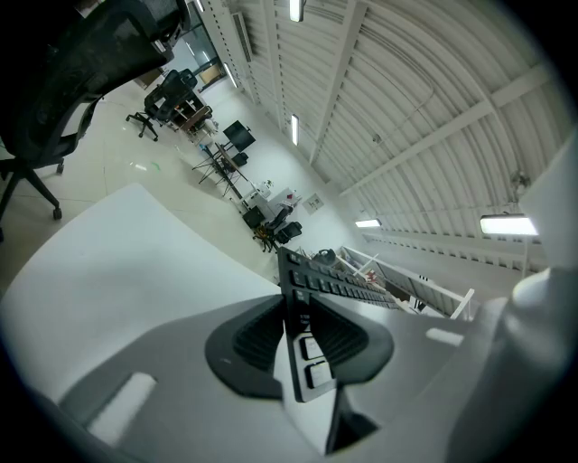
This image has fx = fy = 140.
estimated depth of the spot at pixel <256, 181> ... 4.28 m.
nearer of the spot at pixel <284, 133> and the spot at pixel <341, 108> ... The spot at pixel <341, 108>.
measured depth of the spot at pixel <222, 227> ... 2.11 m.
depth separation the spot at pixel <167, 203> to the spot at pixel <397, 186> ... 0.86 m.
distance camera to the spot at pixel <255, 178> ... 4.28 m.
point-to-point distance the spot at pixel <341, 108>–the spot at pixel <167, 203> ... 2.99 m.
